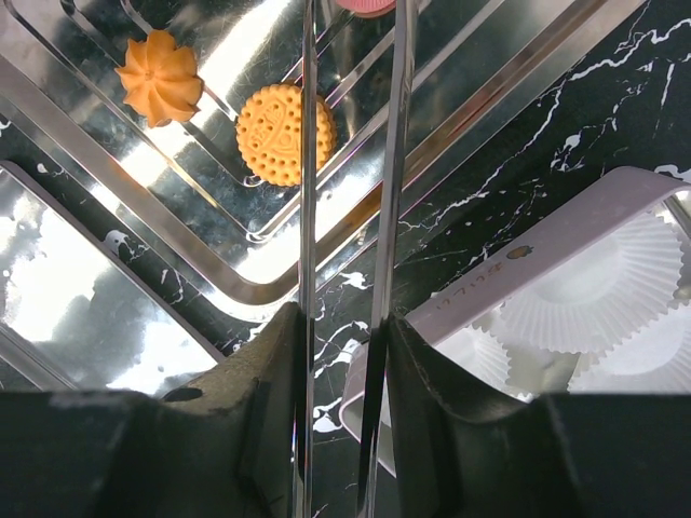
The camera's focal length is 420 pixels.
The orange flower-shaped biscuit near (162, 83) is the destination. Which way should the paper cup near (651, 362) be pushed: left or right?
left
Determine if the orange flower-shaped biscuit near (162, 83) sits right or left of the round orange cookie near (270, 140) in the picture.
left
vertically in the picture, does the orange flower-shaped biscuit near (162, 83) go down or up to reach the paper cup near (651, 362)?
down
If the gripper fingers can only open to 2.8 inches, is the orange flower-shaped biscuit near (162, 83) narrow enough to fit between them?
yes
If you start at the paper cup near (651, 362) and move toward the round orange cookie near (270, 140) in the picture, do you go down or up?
up
